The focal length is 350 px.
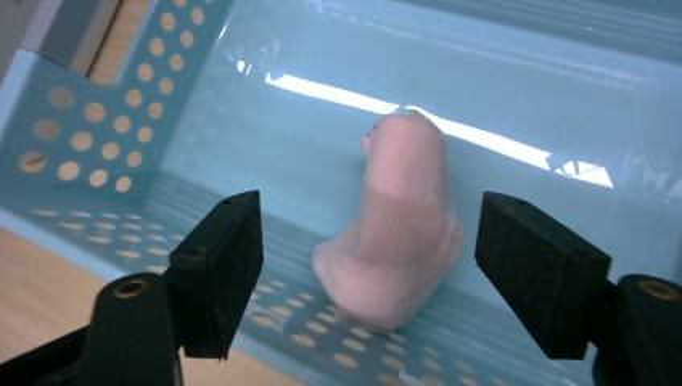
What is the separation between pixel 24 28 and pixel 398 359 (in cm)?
25.3

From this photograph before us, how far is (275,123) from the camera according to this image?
0.670 feet

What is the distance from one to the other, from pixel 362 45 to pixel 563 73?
0.352ft

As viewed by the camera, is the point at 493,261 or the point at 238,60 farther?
the point at 238,60

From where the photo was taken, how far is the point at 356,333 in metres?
0.140

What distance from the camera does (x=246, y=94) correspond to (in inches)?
8.29

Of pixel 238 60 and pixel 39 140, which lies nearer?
pixel 39 140

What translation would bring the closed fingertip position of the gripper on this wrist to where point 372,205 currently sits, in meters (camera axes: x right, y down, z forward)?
(0.003, -0.002, 0.022)

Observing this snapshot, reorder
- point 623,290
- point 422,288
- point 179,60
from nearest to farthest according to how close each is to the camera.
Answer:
point 623,290 → point 422,288 → point 179,60

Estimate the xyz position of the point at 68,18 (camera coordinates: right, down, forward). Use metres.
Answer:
(-0.113, -0.072, 0.144)

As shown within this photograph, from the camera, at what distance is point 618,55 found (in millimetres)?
175

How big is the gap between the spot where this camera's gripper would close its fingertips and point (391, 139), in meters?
0.039

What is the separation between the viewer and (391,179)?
0.134 meters

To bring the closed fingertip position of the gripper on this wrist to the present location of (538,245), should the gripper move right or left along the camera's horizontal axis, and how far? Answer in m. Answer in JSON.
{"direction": "right", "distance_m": 0.034}

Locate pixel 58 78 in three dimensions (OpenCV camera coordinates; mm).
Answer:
(-120, -49, 148)

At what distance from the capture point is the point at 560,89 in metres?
0.178

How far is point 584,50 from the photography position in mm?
179

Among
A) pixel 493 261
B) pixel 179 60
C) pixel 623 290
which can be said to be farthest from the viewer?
pixel 179 60

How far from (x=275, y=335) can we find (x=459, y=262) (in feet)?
0.332

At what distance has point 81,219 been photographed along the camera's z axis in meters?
0.151

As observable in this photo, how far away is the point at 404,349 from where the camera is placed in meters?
0.145

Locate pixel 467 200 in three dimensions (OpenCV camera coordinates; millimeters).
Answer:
(65, 4, 179)

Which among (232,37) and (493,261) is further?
(232,37)

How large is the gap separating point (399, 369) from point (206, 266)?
0.289ft

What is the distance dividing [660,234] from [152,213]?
0.866 ft

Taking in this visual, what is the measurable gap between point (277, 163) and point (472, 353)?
14.0 centimetres

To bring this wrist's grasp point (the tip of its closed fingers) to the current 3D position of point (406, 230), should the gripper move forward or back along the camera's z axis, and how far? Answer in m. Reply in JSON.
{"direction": "forward", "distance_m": 0.020}
